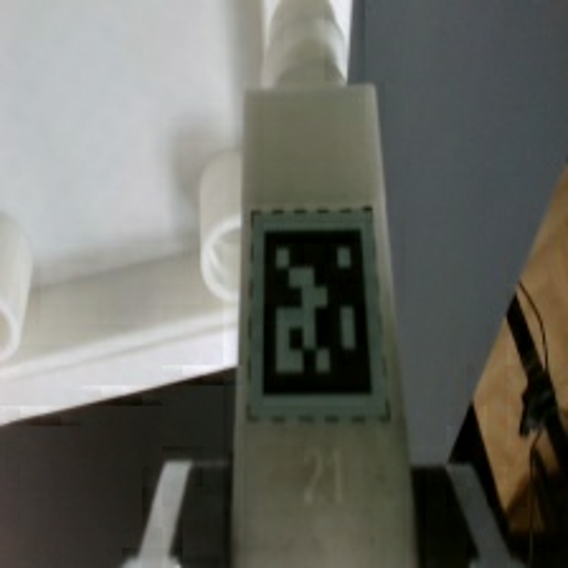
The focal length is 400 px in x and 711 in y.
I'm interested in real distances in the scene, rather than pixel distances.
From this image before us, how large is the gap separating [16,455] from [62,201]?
14.3 centimetres

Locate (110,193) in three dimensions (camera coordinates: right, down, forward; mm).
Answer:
(-84, -23, 190)

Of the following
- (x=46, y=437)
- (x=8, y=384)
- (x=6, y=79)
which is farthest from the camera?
(x=46, y=437)

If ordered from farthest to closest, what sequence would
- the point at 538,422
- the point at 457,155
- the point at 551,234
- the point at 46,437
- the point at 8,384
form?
the point at 551,234 → the point at 538,422 → the point at 46,437 → the point at 457,155 → the point at 8,384

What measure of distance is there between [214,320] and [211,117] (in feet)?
0.185

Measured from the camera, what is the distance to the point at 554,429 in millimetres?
548

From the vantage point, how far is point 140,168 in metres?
0.186

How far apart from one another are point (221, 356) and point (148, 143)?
2.80 inches

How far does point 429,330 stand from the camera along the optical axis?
292 mm

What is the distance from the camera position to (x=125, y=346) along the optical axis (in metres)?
0.196

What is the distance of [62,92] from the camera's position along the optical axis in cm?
16.4

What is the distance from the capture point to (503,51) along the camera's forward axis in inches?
7.64

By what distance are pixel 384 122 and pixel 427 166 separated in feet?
0.113

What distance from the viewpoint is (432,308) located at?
11.00 inches

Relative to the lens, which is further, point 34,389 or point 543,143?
point 543,143

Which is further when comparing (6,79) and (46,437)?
(46,437)

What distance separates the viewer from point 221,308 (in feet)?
0.653

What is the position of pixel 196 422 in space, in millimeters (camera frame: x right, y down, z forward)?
(-66, 58, 291)

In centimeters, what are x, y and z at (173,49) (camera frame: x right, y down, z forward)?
(-4.7, -5.3, 16.3)

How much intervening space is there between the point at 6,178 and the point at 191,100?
0.084m

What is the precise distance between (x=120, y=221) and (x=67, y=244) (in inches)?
1.07

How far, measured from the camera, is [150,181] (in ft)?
0.625
